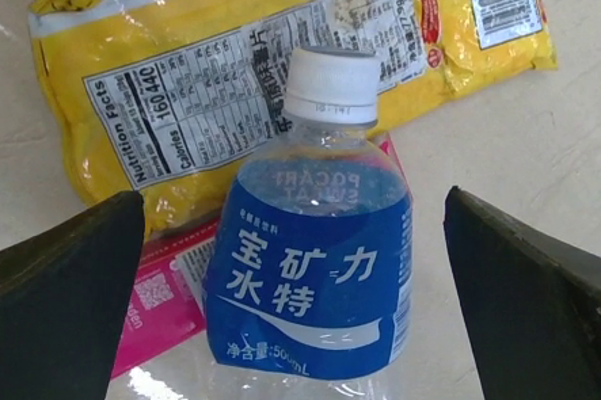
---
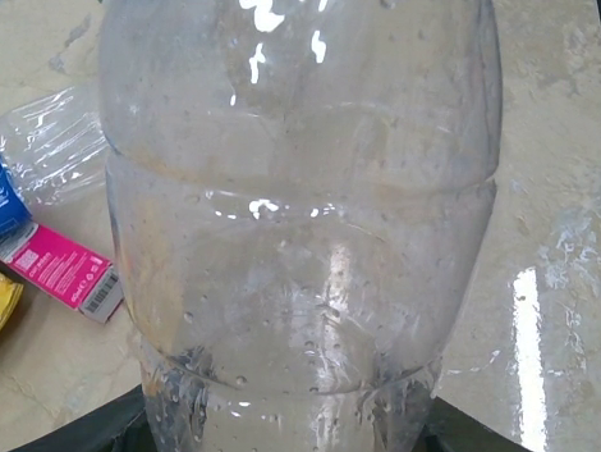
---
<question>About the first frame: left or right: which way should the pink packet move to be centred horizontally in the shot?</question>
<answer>right</answer>
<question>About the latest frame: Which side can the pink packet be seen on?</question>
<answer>left</answer>
